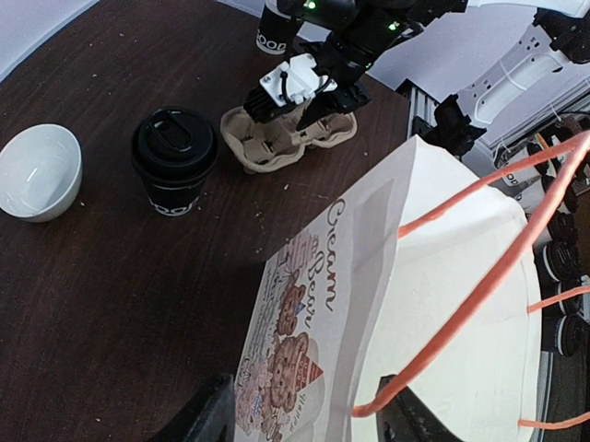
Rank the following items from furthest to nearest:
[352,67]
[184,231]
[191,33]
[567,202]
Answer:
[567,202] → [191,33] → [184,231] → [352,67]

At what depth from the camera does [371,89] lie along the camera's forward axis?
1.946 feet

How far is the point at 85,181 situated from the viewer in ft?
1.055

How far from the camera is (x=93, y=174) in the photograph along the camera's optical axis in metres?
0.329

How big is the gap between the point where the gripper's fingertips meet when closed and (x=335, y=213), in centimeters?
12.9

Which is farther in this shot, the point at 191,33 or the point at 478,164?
the point at 478,164

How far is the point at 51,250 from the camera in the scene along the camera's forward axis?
0.280 meters

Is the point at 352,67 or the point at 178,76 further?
the point at 178,76

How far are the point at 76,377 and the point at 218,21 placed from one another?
2.072 ft

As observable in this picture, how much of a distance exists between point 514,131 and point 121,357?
3.005ft

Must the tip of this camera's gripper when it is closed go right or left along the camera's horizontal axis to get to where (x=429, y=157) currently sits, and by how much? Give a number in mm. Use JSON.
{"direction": "right", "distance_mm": 64}

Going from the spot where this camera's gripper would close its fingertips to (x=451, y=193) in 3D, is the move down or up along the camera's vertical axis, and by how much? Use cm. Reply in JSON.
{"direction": "up", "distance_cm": 7.3}

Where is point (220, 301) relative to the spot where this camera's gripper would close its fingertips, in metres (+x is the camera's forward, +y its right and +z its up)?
(0.250, -0.096, -0.029)

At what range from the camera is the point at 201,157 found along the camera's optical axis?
0.264 metres

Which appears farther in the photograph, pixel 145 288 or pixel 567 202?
pixel 567 202

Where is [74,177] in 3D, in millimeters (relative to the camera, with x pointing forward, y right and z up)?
(263, -241, 56)

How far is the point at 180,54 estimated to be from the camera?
44.1cm

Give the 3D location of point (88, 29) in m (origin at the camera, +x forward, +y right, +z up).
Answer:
(0.389, -0.390, 0.364)

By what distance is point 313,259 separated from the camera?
0.694 feet

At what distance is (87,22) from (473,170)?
0.867 metres

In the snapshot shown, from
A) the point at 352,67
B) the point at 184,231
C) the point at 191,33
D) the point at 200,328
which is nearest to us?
the point at 352,67

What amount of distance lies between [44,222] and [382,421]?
1.307ft

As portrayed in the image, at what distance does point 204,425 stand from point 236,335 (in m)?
0.283

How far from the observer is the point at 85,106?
1.146ft

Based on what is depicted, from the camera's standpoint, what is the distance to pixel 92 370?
0.851ft

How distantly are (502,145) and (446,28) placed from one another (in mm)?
349

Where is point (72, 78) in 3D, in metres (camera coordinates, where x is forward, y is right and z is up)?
(0.352, -0.361, 0.237)
